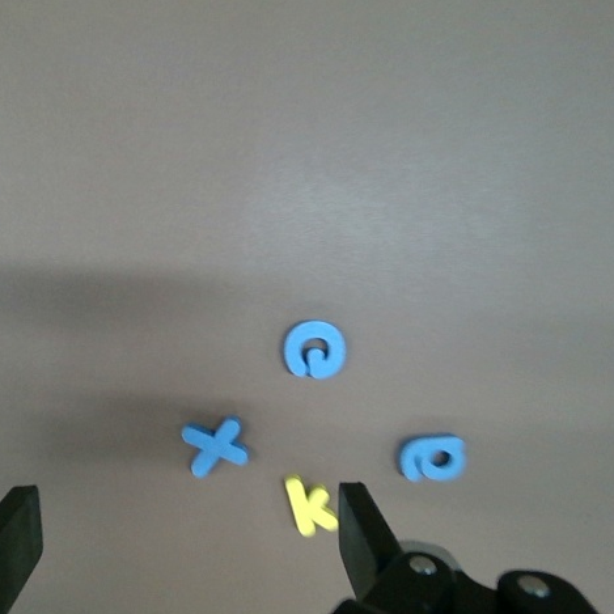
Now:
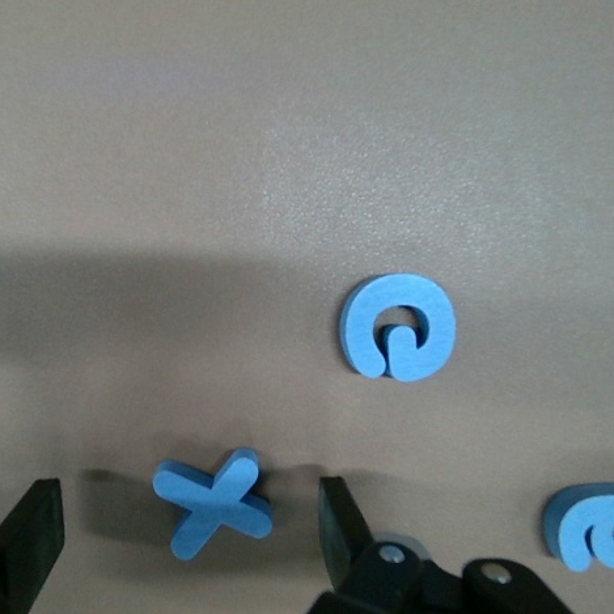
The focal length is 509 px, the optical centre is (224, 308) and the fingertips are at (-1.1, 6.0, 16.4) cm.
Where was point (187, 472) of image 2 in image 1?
[200, 428]
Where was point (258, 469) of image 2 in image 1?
[239, 426]
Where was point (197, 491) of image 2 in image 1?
[206, 439]
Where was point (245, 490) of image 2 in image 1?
[232, 438]
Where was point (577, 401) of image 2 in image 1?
[413, 389]
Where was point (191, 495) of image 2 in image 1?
[203, 441]
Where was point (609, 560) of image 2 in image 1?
[430, 475]
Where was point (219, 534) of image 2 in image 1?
[218, 462]
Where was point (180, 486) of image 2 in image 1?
[196, 436]
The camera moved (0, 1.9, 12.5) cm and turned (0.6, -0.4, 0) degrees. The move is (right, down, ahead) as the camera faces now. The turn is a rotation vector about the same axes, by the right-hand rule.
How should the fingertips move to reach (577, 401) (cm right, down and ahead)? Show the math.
In image 1: (413, 389)
Lens distortion: small
Corrected for the turn = (413, 389) rotated by (-0.6, 0.4, 0) degrees = (417, 395)
Disparity in x = 417 - 577 = -160 px
Pixels from centre = 417 - 224 = 193 px
Depth = (focal length * move right - pixels from centre * move ahead) / disparity = (509 * 0 - 193 * 12.5) / (-160) = (0 - 2412.5) / (-160) = -2412.5 / (-160) = 15.1 cm
Right of the camera ≈ 10.7 cm
Down from the camera ≈ 2.8 cm
Offset = (right, down, depth) - fingertips = (10.7, 2.8, 15.1) - (-1.1, 6.0, 16.4) = (11.8, -3.2, -1.3) cm
Would the fingertips close on that exact spot? no
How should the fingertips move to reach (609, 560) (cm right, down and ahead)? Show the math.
In image 1: (430, 475)
Lens distortion: small
Corrected for the turn = (430, 475) rotated by (-0.6, 0.4, 0) degrees = (435, 481)
Disparity in x = 435 - 609 = -174 px
Pixels from centre = 435 - 224 = 211 px
Depth = (focal length * move right - pixels from centre * move ahead) / disparity = (509 * 0 - 211 * 12.5) / (-174) = (0 - 2637.5) / (-174) = -2637.5 / (-174) = 15.2 cm
Right of the camera = (x - centre x) * depth / focal length = (609 - 224) * 15.2 / 509 = 11.5 cm
Down from the camera = (y - centre y) * depth / focal length = (560 - 308) * 15.2 / 509 = 7.5 cm
Offset = (right, down, depth) - fingertips = (11.5, 7.5, 15.2) - (-1.1, 6.0, 16.4) = (12.6, 1.5, -1.2) cm
Would the fingertips close on that exact spot? no
